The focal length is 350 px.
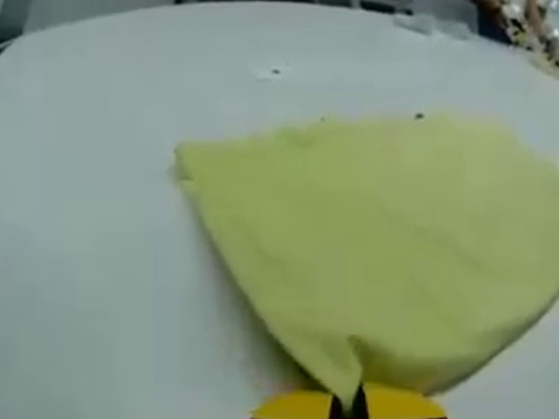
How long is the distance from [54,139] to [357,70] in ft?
1.230

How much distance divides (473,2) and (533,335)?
5.331 ft

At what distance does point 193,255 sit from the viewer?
0.180m

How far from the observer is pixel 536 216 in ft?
0.697

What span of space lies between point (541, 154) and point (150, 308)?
441 millimetres

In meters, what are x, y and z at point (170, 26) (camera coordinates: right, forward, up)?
(-0.218, 0.562, 0.337)

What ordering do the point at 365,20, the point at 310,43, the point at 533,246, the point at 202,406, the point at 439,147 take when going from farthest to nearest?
1. the point at 365,20
2. the point at 310,43
3. the point at 439,147
4. the point at 533,246
5. the point at 202,406

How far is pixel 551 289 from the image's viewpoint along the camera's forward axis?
0.163 meters

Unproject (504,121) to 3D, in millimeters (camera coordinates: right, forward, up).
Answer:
(301, 391, 127)

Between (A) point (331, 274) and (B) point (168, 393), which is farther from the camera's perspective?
(A) point (331, 274)

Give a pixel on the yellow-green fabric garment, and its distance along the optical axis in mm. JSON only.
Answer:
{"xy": [388, 245], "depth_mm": 173}

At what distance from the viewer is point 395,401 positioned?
88 mm

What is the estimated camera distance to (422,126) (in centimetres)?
30.5

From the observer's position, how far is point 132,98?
0.319 m

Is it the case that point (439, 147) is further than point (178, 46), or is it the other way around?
point (178, 46)

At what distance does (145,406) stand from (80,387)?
0.109 ft

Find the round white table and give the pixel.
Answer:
(48, 263)

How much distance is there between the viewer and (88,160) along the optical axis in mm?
237

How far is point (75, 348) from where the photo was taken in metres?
0.133
